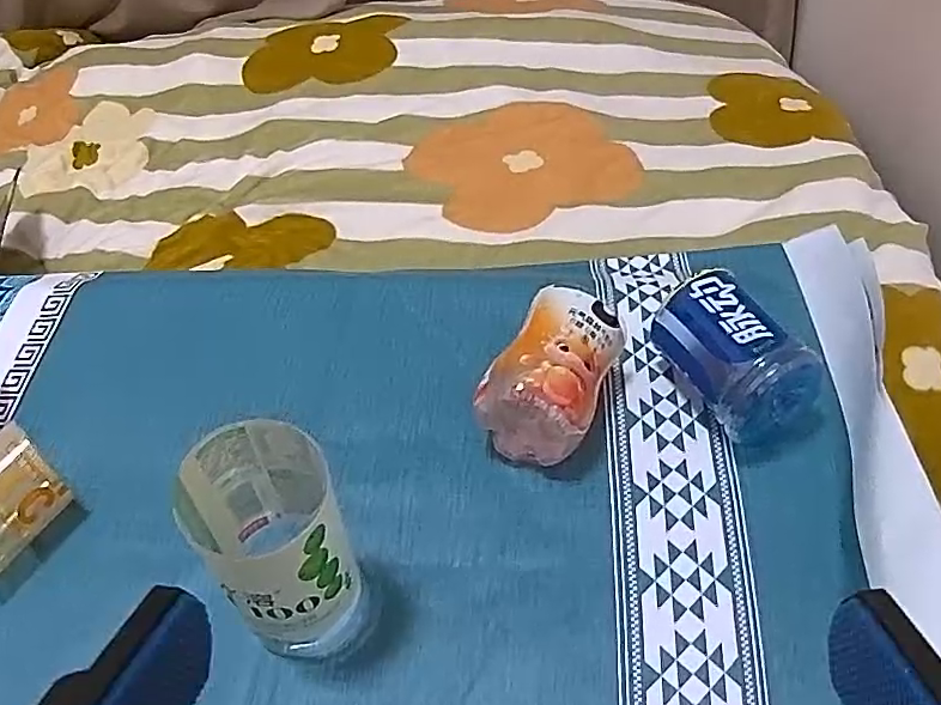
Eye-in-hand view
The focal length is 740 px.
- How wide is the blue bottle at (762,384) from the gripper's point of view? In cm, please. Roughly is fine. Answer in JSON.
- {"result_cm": 6}
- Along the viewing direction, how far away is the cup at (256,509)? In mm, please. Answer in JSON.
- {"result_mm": 307}
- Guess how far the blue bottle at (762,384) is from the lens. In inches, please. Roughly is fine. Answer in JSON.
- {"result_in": 14}
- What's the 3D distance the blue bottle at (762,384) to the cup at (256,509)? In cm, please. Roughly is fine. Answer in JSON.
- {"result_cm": 25}
